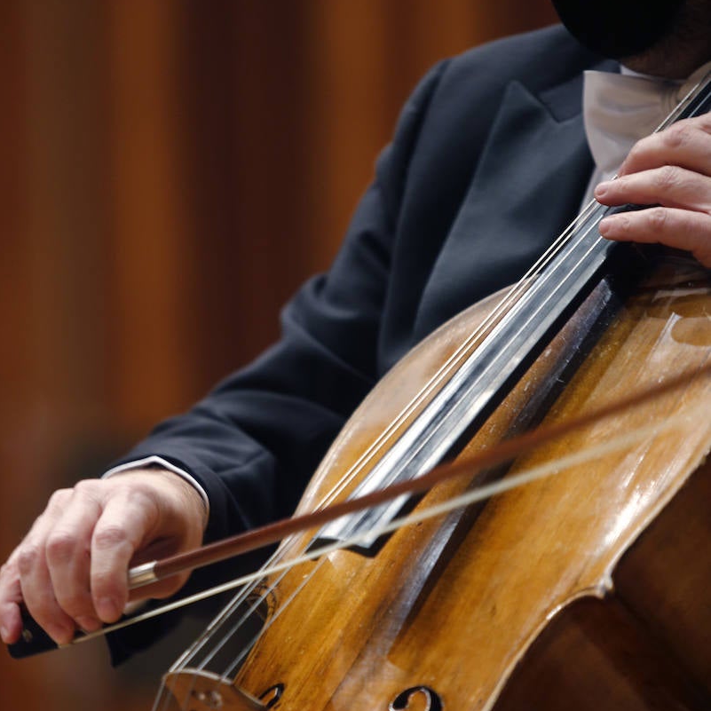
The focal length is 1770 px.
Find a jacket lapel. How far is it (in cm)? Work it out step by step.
Pixel: (512, 199)
Edge pixels: (417, 338), (580, 77)
Span in pixels = √((580 - 417)² + (338 - 77)²) = 308 px
Real span ≈ 21.8 cm
Depth = focal length · real span / span in pixels = 1770 · 21.8 / 308 = 125.3 cm
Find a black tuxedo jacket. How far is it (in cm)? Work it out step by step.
Pixel: (398, 268)
Edge pixels: (208, 535), (580, 49)
Span in pixels = √((580 - 208)² + (535 - 49)²) = 612 px
Real span ≈ 45.8 cm
Depth = focal length · real span / span in pixels = 1770 · 45.8 / 612 = 132.5 cm
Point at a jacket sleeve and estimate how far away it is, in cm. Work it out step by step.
Pixel: (299, 368)
Edge pixels: (208, 537), (442, 65)
Span in pixels = √((442 - 208)² + (537 - 65)²) = 527 px
Real span ≈ 40.2 cm
Depth = focal length · real span / span in pixels = 1770 · 40.2 / 527 = 135.0 cm
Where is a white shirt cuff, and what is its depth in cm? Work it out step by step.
Pixel: (162, 466)
Edge pixels: (114, 466), (208, 496)
Span in pixels = √((208 - 114)² + (496 - 466)²) = 99 px
Real span ≈ 6.5 cm
Depth = focal length · real span / span in pixels = 1770 · 6.5 / 99 = 116.2 cm
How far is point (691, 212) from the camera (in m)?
0.966
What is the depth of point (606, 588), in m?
0.872
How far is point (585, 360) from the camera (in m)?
0.993
